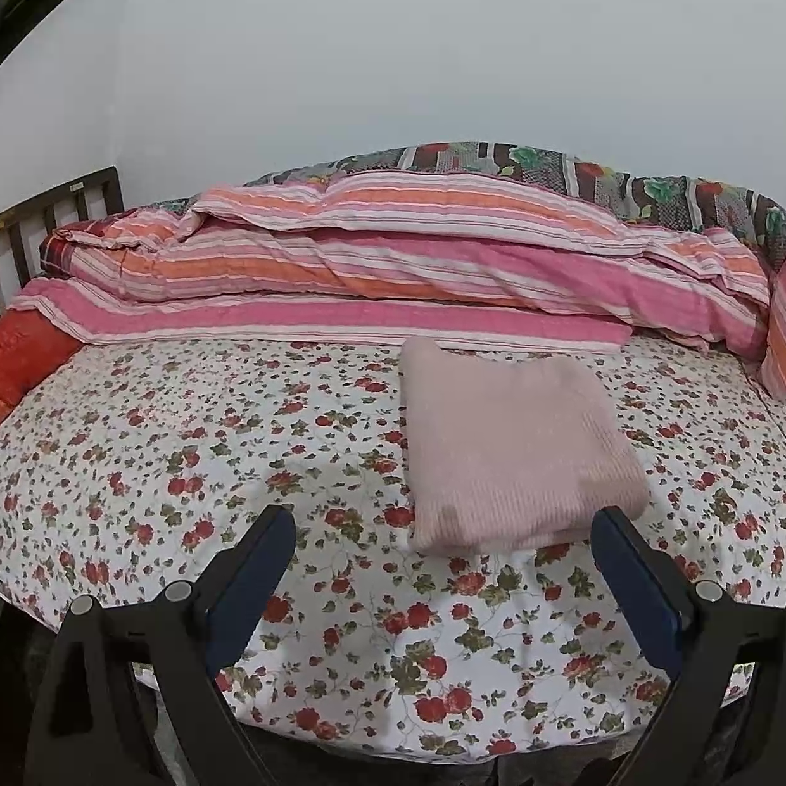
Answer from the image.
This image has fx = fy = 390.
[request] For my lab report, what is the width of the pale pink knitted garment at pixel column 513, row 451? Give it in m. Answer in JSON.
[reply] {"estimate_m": 0.196}
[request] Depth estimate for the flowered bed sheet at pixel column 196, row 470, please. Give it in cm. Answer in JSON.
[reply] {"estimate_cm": 33.1}
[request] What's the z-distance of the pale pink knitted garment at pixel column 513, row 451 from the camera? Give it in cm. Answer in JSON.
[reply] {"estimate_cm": 32.0}
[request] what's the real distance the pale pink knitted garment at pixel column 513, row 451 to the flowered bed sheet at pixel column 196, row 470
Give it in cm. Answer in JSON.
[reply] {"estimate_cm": 30.7}
